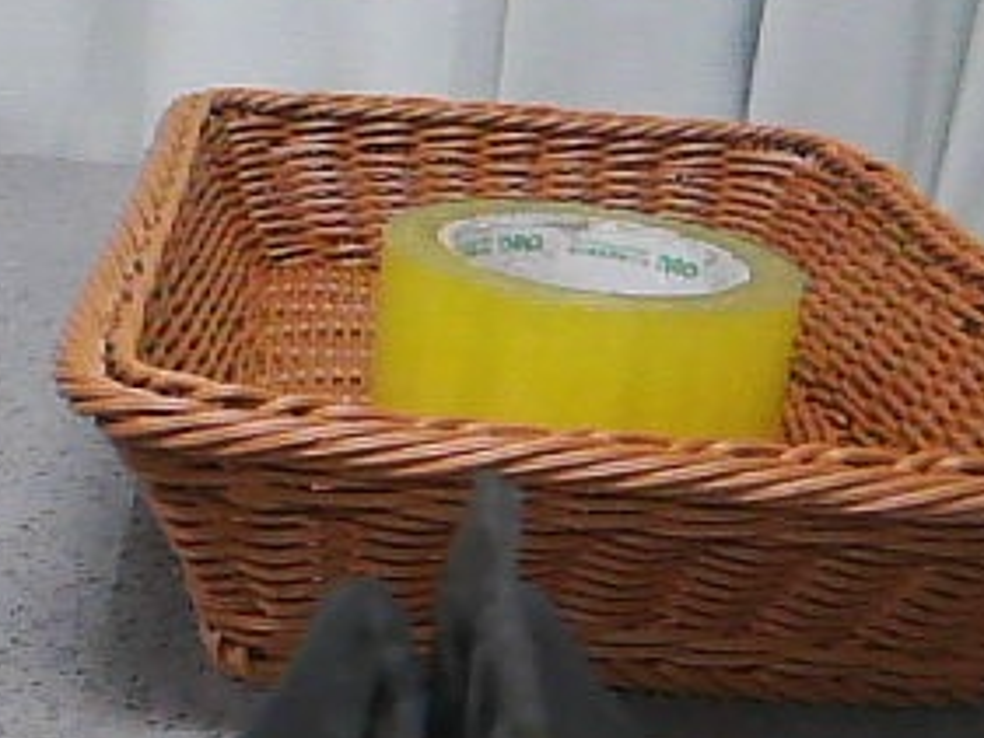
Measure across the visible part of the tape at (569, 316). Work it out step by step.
Real size ≈ 10.4 cm
Opposite edges: (378, 297), (793, 338)
Size in pixels = √((793 - 378)² + (338 - 297)²) = 417 px
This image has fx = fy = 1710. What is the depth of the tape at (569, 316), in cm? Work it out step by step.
Depth = focal length · real size / size in pixels = 1710 · 10.4 / 417 = 42.6 cm
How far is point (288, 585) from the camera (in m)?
0.327
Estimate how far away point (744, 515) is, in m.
0.310
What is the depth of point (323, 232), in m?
0.615
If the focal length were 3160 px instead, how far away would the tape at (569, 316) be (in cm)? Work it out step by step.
Depth = focal length · real size / size in pixels = 3160 · 10.4 / 417 = 78.8 cm
